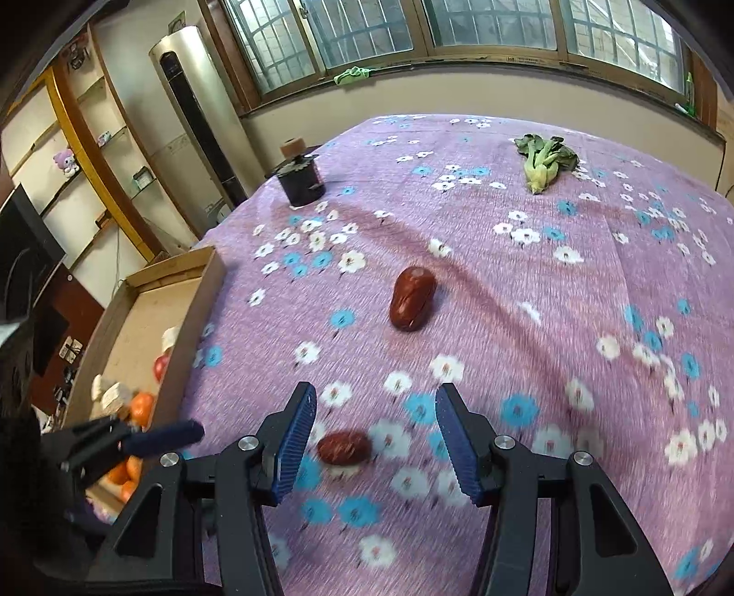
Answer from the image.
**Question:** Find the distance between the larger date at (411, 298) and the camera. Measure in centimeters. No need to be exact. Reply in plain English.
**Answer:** Looking through the camera, the larger date at (411, 298) is about 19 cm away.

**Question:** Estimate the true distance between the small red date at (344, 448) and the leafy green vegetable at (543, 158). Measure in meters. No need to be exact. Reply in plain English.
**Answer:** A string stretched from the small red date at (344, 448) to the leafy green vegetable at (543, 158) would measure 0.37 m.

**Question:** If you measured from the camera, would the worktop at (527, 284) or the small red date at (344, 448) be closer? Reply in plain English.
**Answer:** Of the worktop at (527, 284) and the small red date at (344, 448), the lower depth value goes to the small red date.

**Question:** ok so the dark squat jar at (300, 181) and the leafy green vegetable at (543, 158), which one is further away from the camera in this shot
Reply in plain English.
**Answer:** Checking the dark squat jar at (300, 181) against the leafy green vegetable at (543, 158), the farther from the camera turns out to be the dark squat jar.

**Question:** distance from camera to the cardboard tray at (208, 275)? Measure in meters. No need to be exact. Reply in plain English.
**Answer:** The distance between the lens and the cardboard tray at (208, 275) is 0.27 m.

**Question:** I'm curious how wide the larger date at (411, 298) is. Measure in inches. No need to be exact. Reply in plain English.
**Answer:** Measured across, the larger date at (411, 298) comes to 1 in.

